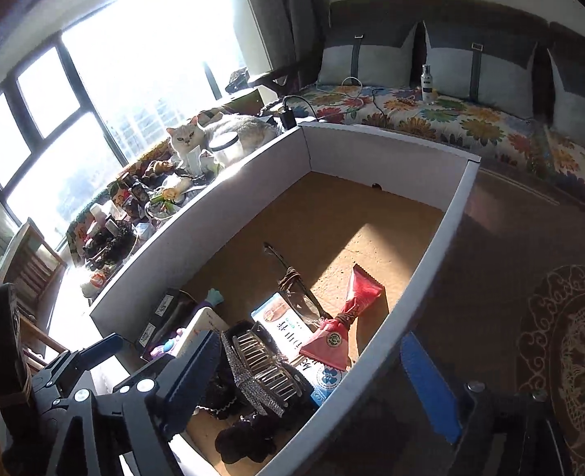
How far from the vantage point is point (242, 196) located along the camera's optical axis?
0.393m

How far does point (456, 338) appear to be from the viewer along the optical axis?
0.677 feet

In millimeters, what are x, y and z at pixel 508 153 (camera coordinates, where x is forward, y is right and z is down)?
(521, 642, -281)

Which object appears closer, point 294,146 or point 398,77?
point 294,146

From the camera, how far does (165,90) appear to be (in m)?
2.381

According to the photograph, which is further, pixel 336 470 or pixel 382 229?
pixel 382 229

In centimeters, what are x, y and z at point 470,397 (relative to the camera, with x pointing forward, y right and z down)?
(5.4, 5.8, 5.0)

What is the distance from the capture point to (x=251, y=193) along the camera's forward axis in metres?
0.403

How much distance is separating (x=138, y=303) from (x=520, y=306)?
0.508 m

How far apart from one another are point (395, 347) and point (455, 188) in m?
0.257

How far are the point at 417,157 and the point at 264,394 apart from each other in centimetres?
33.2

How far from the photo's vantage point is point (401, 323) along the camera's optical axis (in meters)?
0.143

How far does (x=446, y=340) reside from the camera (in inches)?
8.25

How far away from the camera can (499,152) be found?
54.3 cm

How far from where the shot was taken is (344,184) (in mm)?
424

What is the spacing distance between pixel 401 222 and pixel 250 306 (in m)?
0.234

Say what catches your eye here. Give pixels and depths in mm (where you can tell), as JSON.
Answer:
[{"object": "patterned tabletop", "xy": [583, 352]}, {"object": "red packet", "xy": [345, 323], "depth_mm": 218}, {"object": "sparkly hair clip", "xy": [259, 360], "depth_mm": 192}]

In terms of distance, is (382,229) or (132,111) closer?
(382,229)
